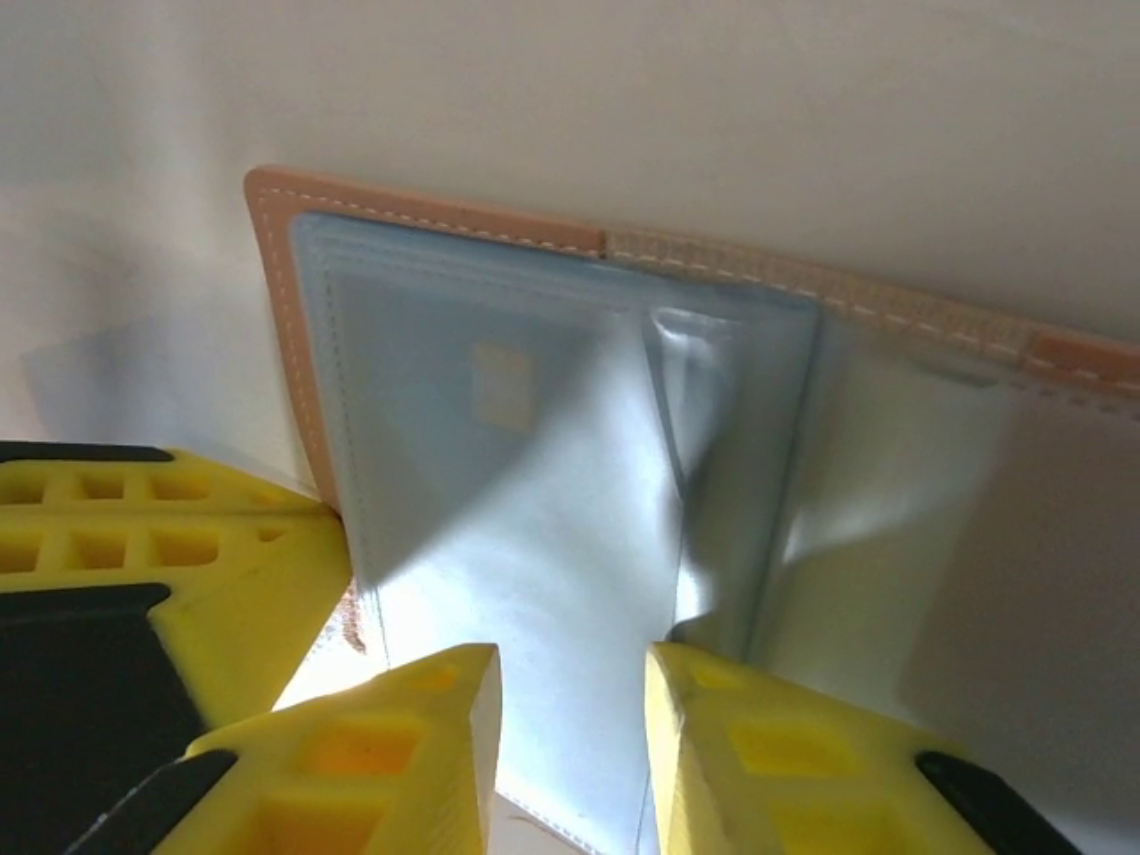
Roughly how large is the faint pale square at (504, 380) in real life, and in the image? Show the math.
Physical size ≈ 1.1 cm
Edges: (504, 348), (504, 428)
Size in the image = 428 - 348 = 80 px
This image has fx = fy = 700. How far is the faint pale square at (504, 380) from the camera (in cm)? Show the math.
Depth = focal length · physical size / size in the image = 700 · 1.1 / 80 = 9.6 cm
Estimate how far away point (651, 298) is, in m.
0.074
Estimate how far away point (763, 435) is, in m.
0.073
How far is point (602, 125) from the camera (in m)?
0.075
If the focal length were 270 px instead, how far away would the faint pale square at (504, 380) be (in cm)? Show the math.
Depth = focal length · physical size / size in the image = 270 · 1.1 / 80 = 3.7 cm
